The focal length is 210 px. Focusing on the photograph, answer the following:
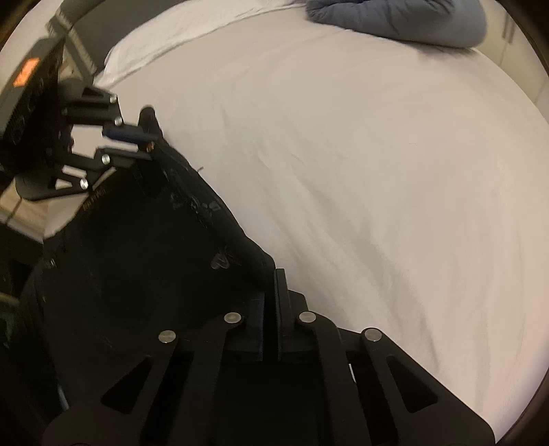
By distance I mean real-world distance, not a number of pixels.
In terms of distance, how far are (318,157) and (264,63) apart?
23.9cm

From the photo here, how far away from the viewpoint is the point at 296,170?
0.206 metres

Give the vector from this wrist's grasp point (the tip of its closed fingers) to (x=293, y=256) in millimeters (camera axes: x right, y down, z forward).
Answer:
(17, -11, 47)

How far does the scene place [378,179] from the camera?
186 millimetres

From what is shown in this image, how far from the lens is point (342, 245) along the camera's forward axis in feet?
0.567

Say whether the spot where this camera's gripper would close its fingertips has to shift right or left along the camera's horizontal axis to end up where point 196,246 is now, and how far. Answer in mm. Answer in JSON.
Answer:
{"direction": "left", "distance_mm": 71}

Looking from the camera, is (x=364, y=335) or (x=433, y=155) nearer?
(x=364, y=335)

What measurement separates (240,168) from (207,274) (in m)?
0.113

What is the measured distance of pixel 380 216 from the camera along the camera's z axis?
174 millimetres

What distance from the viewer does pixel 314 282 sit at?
0.166m

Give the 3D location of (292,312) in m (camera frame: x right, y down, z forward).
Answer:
(0.009, 0.038, 0.087)

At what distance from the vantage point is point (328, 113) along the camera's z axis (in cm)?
22.5

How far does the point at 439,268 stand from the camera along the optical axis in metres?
0.146

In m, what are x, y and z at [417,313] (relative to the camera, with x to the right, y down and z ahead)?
(0.125, 0.075, 0.139)

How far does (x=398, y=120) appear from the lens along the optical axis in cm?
20.6

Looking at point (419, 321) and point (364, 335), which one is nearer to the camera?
point (364, 335)

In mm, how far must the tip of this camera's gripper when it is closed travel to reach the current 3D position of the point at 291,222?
71

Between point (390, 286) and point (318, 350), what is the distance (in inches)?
4.90

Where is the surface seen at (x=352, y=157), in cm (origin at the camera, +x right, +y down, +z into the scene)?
(8.2, -6.9, 19.9)

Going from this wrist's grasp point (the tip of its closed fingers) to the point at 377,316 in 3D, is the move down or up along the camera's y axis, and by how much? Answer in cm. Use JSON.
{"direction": "down", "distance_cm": 3.8}

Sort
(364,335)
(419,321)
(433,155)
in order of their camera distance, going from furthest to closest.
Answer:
1. (433,155)
2. (419,321)
3. (364,335)

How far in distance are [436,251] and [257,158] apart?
0.670ft

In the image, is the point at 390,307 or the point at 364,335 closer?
the point at 364,335

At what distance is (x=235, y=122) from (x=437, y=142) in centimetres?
25.6

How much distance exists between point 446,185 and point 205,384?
255mm

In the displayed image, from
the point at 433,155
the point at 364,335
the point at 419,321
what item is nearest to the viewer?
the point at 364,335

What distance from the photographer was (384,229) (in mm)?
170
